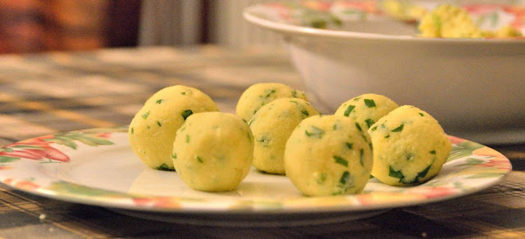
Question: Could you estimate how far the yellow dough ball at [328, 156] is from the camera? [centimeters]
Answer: It's 52.0 cm away.

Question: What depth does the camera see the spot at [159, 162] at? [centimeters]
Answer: About 59.4 cm.

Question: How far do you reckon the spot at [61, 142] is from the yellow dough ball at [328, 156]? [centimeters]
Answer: ~18.6 cm

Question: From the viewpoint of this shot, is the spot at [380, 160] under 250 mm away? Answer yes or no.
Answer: No.

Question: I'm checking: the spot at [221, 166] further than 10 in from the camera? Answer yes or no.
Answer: Yes.

